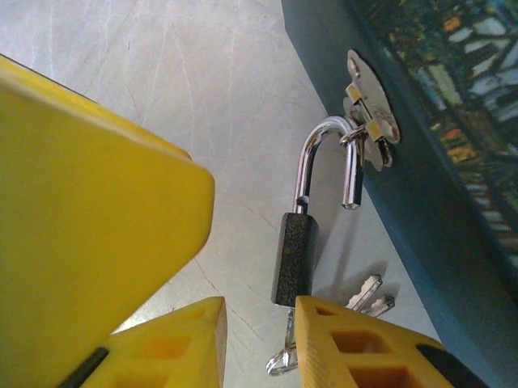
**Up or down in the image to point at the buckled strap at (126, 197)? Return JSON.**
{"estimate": null}

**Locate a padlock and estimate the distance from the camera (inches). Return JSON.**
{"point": [293, 259], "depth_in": 3.7}

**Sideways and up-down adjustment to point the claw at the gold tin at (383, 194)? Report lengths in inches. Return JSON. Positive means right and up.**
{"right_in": null, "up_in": null}

